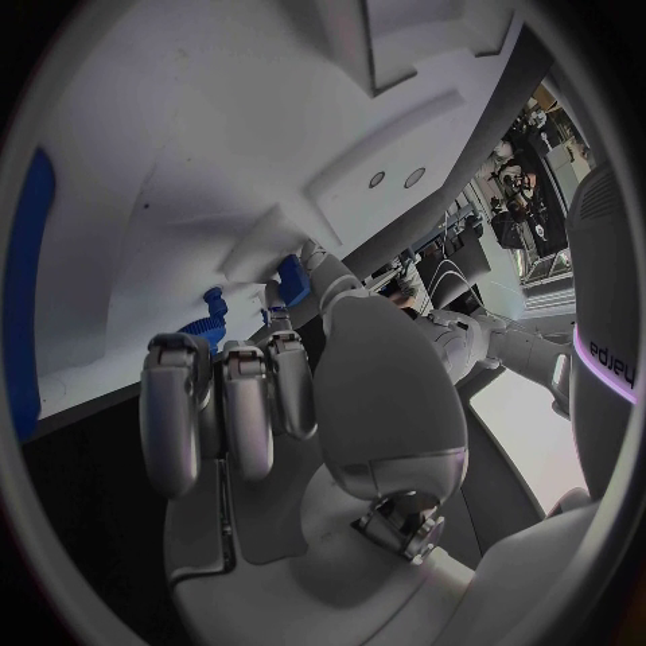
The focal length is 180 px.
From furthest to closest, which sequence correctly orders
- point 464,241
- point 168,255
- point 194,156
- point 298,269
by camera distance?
1. point 464,241
2. point 298,269
3. point 168,255
4. point 194,156

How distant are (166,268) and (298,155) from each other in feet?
0.247

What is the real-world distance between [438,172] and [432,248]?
1.363 m

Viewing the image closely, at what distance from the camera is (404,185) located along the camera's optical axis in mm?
125

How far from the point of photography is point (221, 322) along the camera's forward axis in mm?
119

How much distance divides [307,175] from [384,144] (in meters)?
0.044

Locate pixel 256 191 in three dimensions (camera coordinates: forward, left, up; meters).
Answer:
(0.072, 0.028, 0.048)

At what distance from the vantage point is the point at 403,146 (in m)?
0.079

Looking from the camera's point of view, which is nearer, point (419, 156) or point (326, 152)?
point (326, 152)

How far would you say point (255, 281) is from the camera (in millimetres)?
132

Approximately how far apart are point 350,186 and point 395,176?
0.043 metres

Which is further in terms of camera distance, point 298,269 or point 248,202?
point 298,269

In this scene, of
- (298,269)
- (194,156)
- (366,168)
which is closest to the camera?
(194,156)

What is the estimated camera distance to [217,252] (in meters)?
0.088

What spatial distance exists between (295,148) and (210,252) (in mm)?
60

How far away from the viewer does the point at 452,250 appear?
1.129 metres

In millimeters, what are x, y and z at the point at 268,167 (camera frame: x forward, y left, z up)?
(64, 21, 52)

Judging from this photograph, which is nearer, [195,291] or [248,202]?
[248,202]

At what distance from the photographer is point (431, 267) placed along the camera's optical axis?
1196mm

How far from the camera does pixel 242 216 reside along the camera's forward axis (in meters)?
0.079

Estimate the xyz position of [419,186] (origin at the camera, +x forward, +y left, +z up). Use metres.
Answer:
(0.141, -0.099, 0.106)

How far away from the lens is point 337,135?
0.066 m

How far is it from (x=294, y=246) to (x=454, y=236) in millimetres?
1554
